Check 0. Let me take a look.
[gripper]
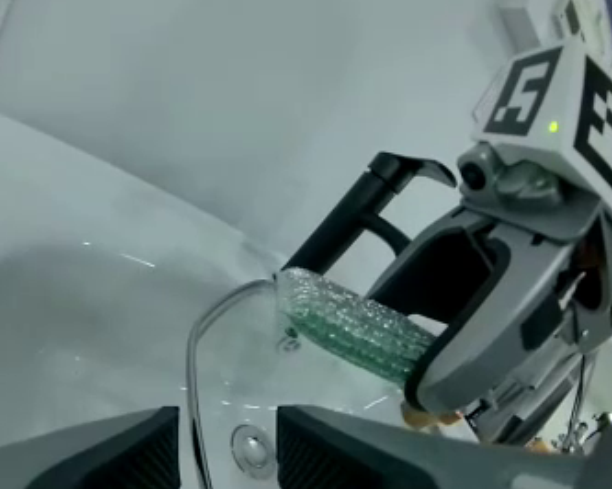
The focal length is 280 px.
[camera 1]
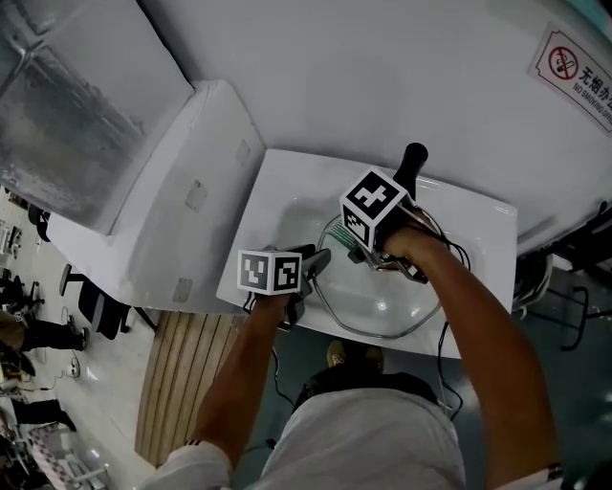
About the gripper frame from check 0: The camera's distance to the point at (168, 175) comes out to 28.6cm.
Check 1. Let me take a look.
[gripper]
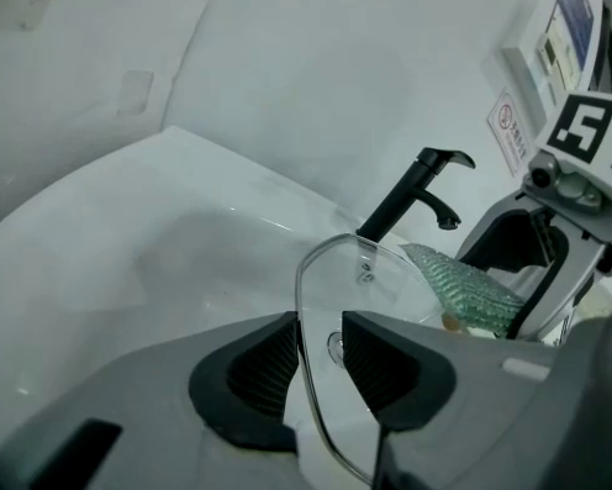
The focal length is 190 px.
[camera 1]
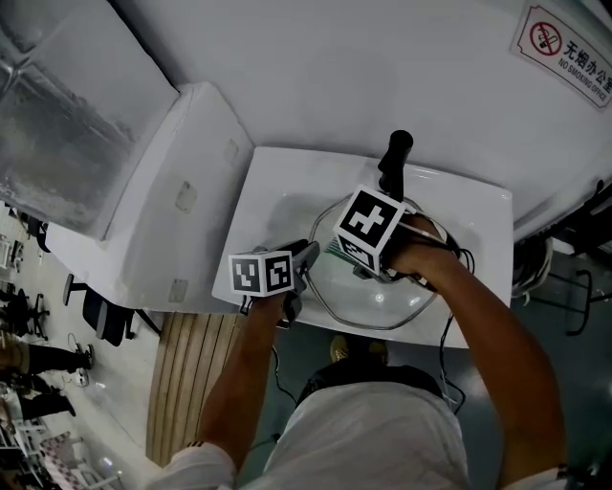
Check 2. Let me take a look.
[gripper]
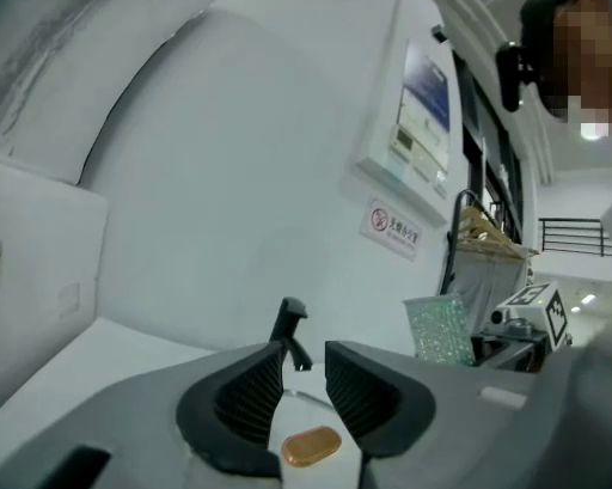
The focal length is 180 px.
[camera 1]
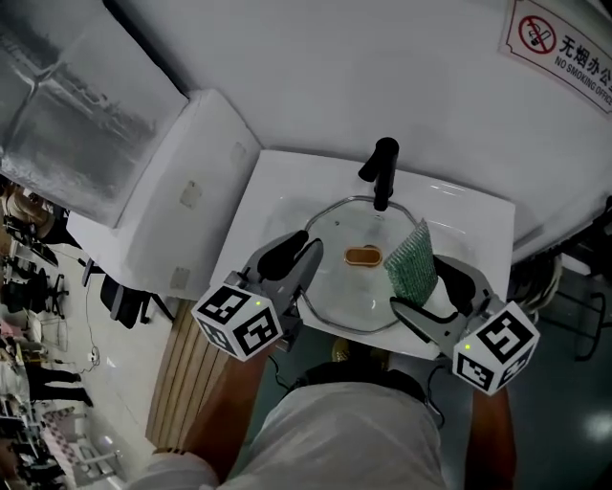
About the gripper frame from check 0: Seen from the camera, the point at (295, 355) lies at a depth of 29.0cm.
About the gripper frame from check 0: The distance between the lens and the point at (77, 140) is 22.2cm.
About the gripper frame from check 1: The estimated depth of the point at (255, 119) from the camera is 25.5cm.
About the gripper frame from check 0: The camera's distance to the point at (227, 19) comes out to 23.9cm.
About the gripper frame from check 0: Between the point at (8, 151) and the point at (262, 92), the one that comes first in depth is the point at (8, 151).
